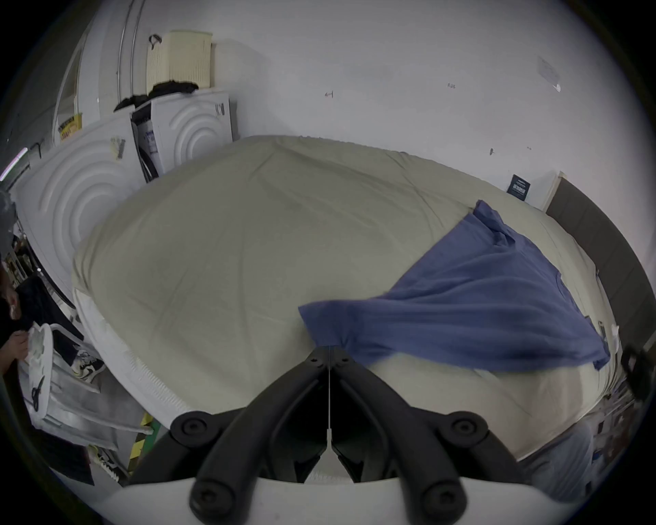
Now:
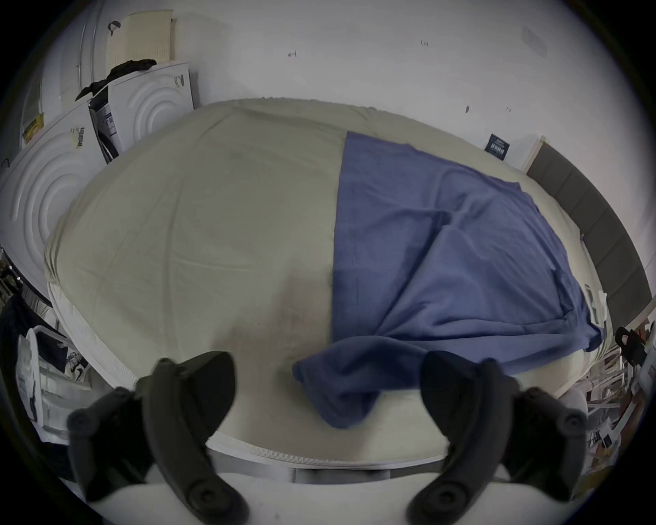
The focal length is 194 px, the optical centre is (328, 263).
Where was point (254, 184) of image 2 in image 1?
[319, 242]
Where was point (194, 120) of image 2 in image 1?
[237, 153]
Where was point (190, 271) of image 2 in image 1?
[270, 326]
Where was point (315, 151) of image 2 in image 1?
[368, 209]
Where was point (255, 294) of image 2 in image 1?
hidden
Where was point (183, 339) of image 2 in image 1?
hidden
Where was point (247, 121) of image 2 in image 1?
[295, 165]
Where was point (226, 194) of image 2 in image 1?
[294, 249]
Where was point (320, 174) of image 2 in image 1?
[377, 236]
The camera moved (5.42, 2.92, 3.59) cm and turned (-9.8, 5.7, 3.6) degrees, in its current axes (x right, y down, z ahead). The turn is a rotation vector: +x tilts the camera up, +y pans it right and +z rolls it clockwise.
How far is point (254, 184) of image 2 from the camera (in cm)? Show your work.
In image 1: (319, 242)
Lens distortion: too large to triangulate
Depth ~ 23.3 cm
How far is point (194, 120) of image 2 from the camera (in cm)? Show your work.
In image 1: (237, 153)
Lens distortion: too large to triangulate
Depth ~ 46.7 cm
